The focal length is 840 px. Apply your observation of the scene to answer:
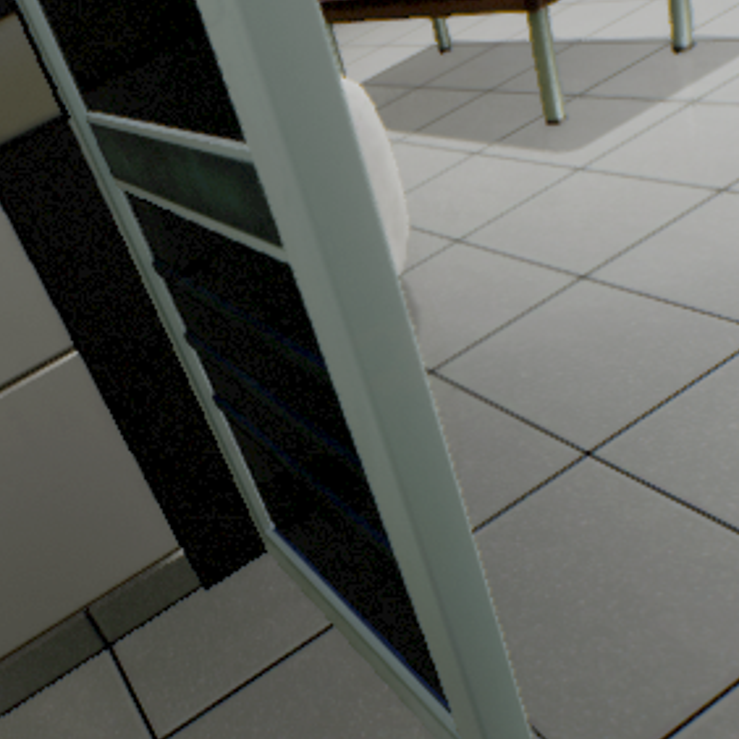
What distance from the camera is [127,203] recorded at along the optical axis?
4.32 feet

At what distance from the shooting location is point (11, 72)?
117cm

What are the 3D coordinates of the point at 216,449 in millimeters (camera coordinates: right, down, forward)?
(-306, 157, 1612)

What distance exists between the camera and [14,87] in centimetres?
118

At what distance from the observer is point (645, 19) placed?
402cm

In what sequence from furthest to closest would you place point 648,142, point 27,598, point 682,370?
point 648,142 > point 682,370 > point 27,598

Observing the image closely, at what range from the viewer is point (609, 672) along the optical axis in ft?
4.50

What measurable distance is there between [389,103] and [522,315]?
88.6 inches

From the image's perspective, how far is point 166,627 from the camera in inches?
64.9

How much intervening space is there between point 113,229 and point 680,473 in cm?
112

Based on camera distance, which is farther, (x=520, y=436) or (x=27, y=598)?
(x=520, y=436)

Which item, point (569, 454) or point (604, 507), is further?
point (569, 454)

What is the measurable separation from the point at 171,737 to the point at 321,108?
1.17 m

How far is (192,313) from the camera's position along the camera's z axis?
4.46ft

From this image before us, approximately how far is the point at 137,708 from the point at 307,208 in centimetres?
115

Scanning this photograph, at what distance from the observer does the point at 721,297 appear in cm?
212

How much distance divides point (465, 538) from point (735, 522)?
781 millimetres

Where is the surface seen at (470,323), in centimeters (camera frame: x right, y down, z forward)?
(24, -12, 231)

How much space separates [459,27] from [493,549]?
13.3 feet

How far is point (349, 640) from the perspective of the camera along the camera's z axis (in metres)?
1.51

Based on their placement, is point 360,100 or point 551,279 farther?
point 551,279

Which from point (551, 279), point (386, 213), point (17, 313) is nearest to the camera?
point (17, 313)

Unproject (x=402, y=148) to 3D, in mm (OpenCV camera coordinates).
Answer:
(105, -919, 3605)
